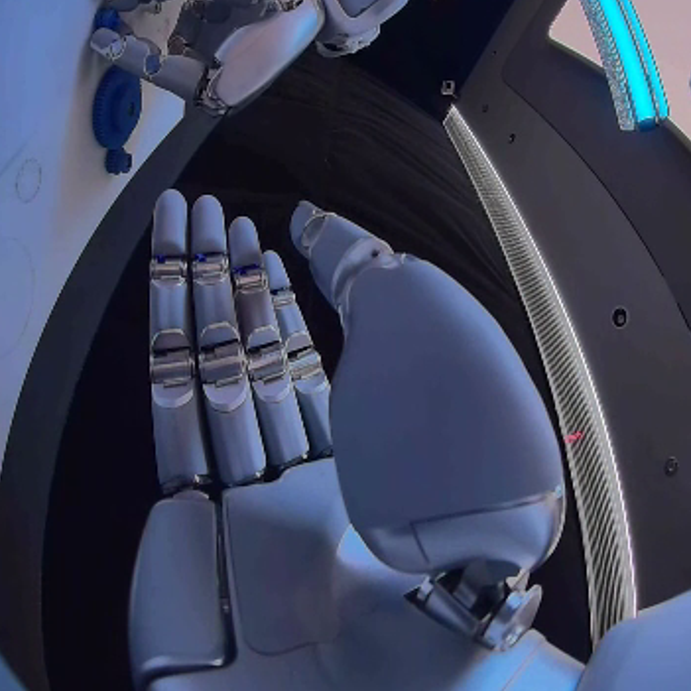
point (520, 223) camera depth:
5 feet
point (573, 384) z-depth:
4 feet
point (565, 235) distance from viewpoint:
4 feet
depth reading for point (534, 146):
5 feet
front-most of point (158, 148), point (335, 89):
point (158, 148)
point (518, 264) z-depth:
5 feet
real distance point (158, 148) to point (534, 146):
7 feet
